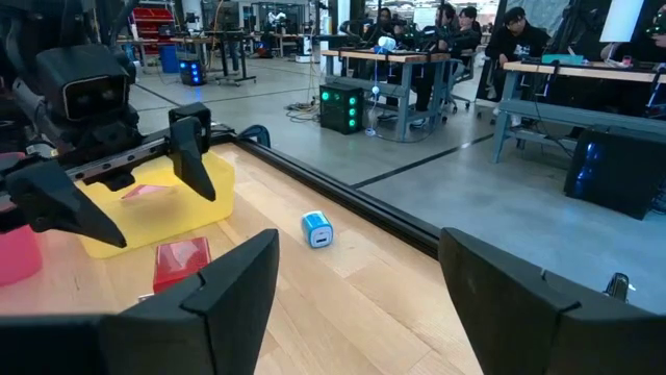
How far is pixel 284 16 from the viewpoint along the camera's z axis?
5172 mm

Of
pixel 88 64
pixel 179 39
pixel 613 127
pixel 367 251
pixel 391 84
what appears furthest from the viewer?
pixel 179 39

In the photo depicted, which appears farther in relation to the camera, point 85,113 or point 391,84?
point 391,84

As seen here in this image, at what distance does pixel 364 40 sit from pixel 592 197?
246.8 centimetres

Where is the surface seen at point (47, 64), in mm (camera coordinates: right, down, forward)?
(-202, -87, 238)

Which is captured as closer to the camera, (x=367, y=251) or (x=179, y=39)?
(x=367, y=251)

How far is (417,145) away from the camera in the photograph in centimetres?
325.1

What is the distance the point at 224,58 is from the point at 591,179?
4.836m

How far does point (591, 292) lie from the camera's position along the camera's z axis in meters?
0.065

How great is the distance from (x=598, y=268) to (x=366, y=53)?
249.5 centimetres

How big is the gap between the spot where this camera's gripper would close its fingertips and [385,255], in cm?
28.4

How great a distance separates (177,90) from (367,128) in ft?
10.165

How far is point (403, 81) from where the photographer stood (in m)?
3.175

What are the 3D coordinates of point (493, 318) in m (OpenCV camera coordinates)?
(0.037, 0.030, 0.078)

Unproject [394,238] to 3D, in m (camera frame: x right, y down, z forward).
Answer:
(0.077, 0.063, 0.414)

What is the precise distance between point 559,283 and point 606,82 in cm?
296.5

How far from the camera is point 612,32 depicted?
2136 millimetres

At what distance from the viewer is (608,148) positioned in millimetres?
2085

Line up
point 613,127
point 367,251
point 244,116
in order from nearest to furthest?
point 367,251
point 613,127
point 244,116

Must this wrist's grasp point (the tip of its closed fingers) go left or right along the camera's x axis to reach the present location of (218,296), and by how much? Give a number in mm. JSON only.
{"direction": "left", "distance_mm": 32}

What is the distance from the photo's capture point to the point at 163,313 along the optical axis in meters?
0.057

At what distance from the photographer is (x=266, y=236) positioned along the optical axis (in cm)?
9.8

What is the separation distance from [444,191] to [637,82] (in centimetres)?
139.2

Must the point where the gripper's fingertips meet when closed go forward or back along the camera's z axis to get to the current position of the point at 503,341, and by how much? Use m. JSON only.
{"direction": "back", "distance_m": 0.035}

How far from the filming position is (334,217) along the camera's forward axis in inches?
18.09

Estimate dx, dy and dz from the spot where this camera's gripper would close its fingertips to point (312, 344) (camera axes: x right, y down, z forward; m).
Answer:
(-0.026, 0.110, 0.165)

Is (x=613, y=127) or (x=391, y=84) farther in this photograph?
(x=391, y=84)
